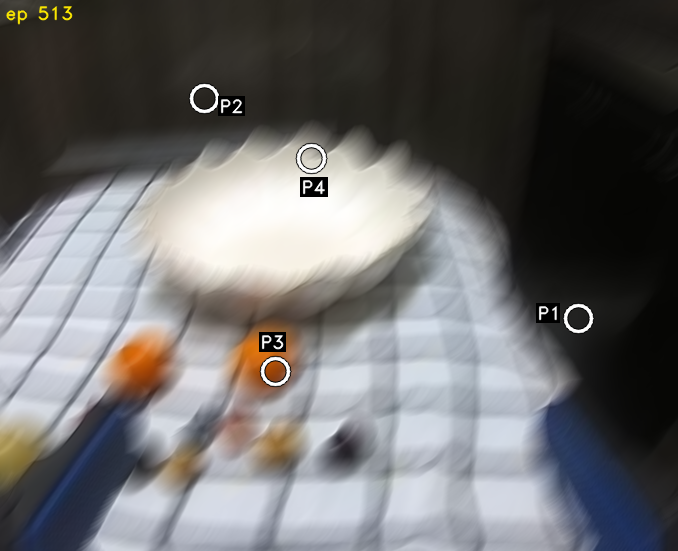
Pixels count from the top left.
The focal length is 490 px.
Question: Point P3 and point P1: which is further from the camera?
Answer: Point P1

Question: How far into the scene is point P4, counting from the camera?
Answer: 0.571 m

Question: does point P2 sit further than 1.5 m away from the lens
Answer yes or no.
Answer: No

